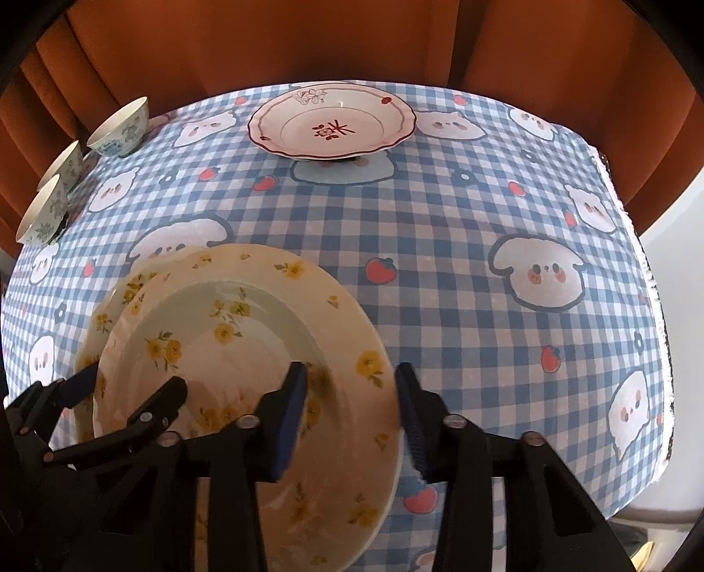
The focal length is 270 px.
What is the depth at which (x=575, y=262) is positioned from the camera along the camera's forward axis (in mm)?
204

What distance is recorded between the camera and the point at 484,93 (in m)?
0.303

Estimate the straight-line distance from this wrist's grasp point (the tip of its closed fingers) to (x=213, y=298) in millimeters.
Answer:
84

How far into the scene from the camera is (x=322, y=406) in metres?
0.112

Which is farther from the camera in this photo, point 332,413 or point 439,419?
point 332,413

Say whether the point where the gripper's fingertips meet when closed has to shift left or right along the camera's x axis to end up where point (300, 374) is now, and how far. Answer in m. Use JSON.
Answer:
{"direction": "left", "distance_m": 0.021}

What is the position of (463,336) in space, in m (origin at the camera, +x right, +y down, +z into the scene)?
(0.080, 0.024, 0.177)

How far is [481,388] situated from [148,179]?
41.9 cm

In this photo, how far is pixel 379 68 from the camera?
29.6 centimetres

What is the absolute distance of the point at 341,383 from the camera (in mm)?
109

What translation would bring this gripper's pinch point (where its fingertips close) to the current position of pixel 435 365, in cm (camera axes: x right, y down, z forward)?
(5.6, 0.6, 4.1)

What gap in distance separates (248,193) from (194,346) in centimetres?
15.8

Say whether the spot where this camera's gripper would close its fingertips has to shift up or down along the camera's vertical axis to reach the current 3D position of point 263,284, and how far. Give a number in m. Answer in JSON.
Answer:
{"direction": "up", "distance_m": 0.045}

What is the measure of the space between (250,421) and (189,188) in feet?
0.875

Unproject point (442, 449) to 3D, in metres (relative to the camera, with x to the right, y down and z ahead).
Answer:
(0.027, 0.043, 0.068)

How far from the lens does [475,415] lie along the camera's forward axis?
157 mm

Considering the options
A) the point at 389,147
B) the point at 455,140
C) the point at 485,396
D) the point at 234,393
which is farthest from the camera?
the point at 455,140

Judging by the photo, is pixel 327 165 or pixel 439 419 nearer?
pixel 439 419

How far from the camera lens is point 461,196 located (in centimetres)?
22.9

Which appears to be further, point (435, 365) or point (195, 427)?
point (435, 365)

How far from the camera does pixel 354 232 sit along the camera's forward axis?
210mm

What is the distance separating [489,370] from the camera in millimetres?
168

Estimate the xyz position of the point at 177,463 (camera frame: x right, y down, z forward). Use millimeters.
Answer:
(-49, 46, 56)

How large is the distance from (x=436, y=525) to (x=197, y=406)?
6.57 inches

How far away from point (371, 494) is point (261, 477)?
0.149 feet

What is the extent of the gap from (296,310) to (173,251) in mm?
163

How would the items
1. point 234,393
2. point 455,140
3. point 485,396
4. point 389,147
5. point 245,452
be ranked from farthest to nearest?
point 455,140, point 389,147, point 485,396, point 234,393, point 245,452
